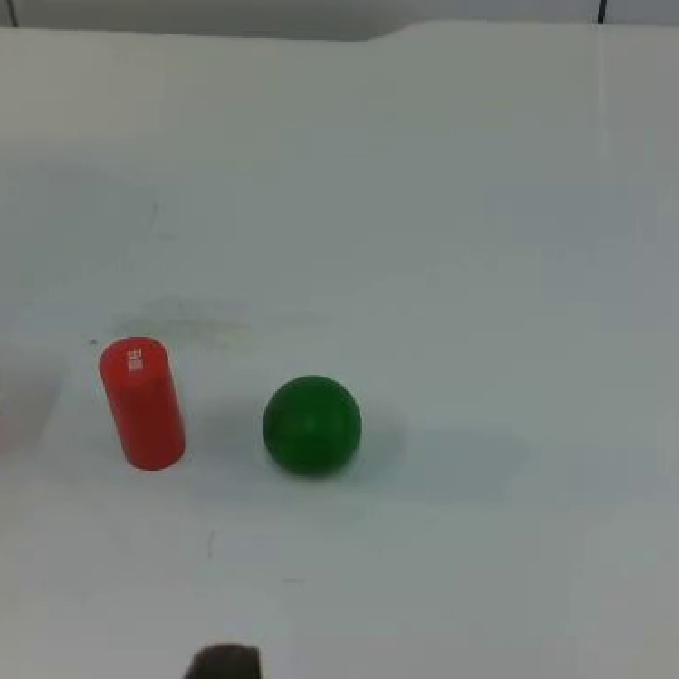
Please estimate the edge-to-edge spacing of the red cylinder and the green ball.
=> 3.7 centimetres
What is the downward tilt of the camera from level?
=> 45°
